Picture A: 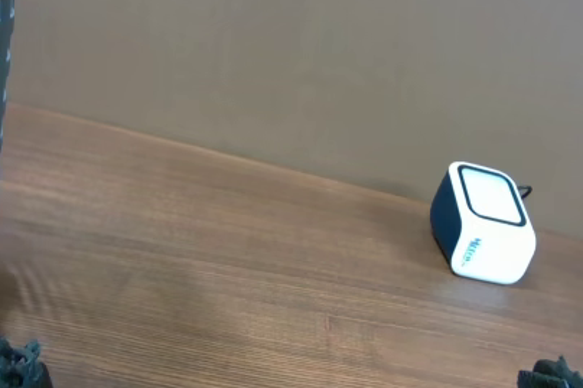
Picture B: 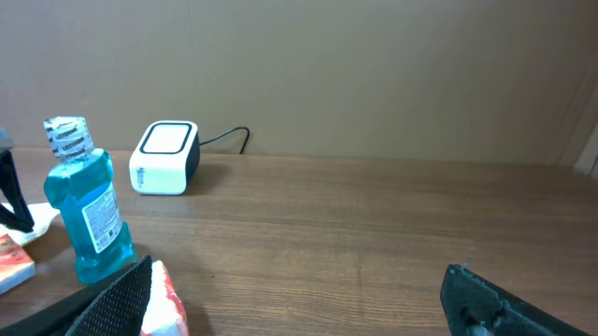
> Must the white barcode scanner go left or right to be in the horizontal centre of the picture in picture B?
right
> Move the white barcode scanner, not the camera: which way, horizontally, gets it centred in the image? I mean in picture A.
left
